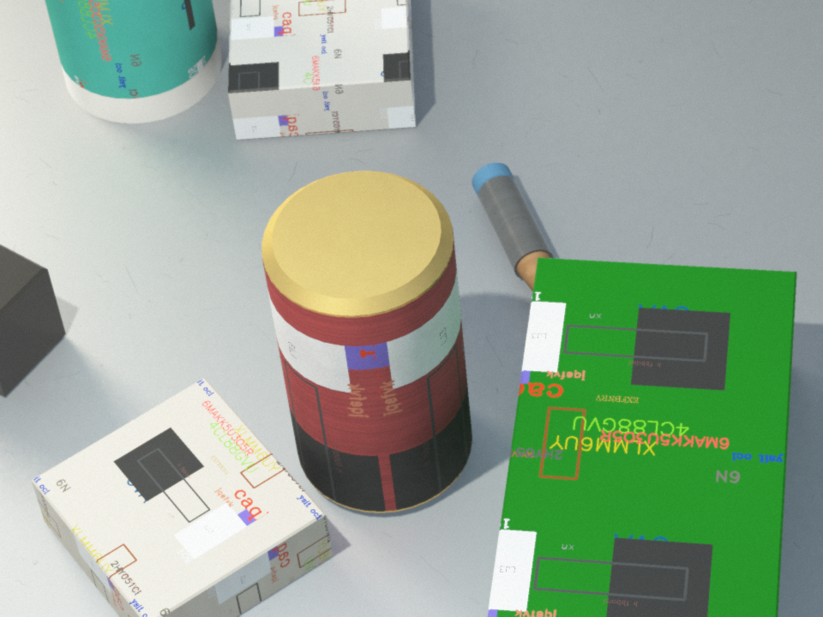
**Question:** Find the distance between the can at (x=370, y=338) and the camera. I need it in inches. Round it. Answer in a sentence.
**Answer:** Looking through the camera, the can at (x=370, y=338) is about 34 inches away.

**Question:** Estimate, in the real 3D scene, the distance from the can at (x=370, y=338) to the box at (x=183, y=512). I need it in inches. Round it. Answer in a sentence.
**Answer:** The distance separating the can at (x=370, y=338) and the box at (x=183, y=512) is roughly 4 inches.

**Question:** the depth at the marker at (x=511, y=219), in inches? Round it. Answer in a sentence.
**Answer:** From where the picture was taken, the marker at (x=511, y=219) is about 40 inches away.

